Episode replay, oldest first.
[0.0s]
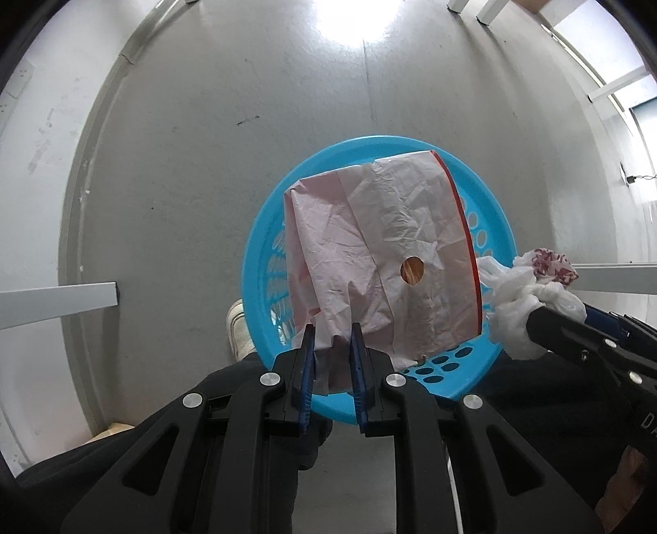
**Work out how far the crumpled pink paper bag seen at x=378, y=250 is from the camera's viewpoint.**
12.9 cm.

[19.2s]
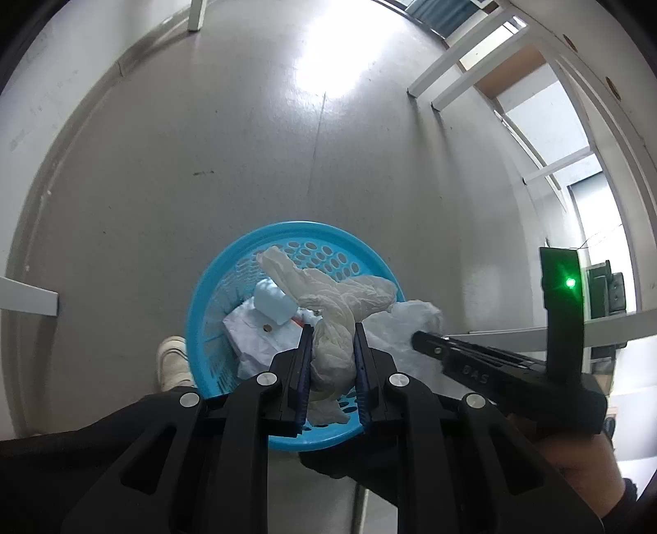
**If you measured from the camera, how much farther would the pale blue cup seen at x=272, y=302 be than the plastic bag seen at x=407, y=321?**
17.4 cm.

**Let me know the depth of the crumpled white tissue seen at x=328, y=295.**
13.3 cm.

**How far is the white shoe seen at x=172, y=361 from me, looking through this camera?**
35.6 cm.

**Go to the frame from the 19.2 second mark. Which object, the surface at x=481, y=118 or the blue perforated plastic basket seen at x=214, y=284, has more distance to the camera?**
The surface at x=481, y=118.

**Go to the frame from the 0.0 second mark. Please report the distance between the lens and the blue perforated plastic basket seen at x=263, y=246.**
20.4 cm.

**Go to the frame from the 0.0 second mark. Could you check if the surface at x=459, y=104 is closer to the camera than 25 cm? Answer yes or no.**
No.

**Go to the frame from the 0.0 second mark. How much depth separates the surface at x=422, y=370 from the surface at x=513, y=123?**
23.7 cm.

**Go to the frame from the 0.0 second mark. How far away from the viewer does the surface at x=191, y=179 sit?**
42.3 cm.

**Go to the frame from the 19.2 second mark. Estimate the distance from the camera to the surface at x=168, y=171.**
45.6 cm.

